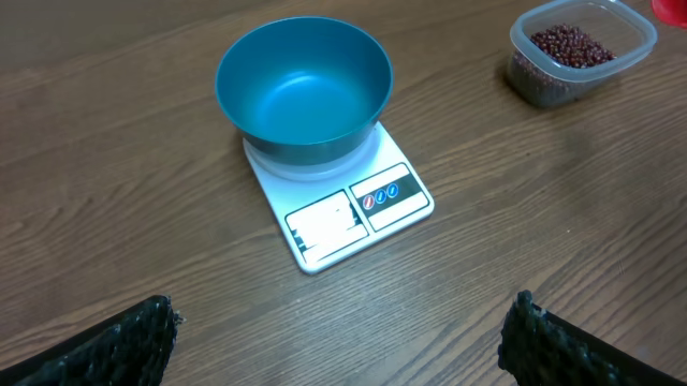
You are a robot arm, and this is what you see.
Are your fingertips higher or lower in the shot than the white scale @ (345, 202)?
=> lower
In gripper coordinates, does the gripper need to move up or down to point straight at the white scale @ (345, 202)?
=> down
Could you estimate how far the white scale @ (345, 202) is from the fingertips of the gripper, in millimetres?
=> 262mm
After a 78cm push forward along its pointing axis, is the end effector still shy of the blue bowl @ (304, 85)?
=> no
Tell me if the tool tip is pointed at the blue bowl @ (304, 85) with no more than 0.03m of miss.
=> no
